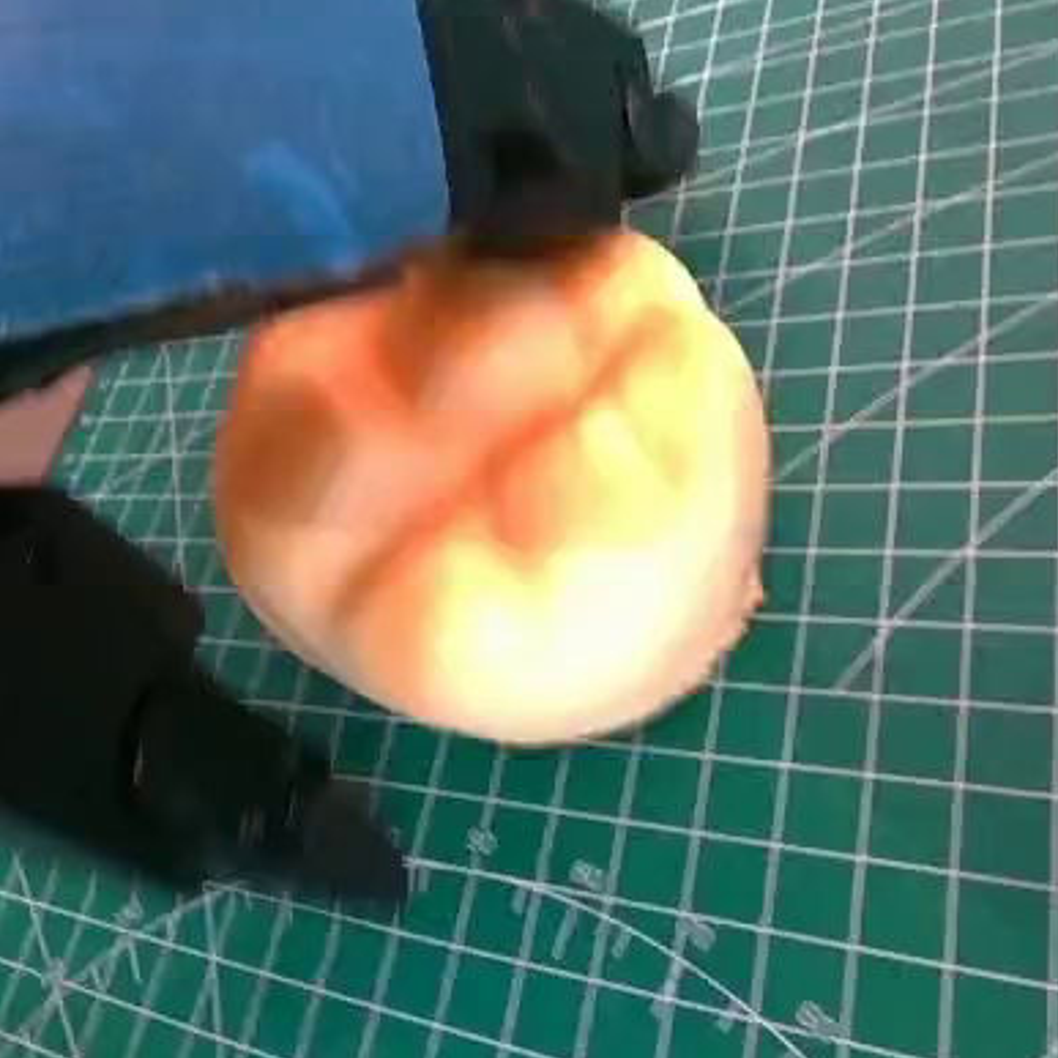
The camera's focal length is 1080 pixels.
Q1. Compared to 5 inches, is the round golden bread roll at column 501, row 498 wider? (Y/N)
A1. N

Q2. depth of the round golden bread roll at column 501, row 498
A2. around 0.125 meters

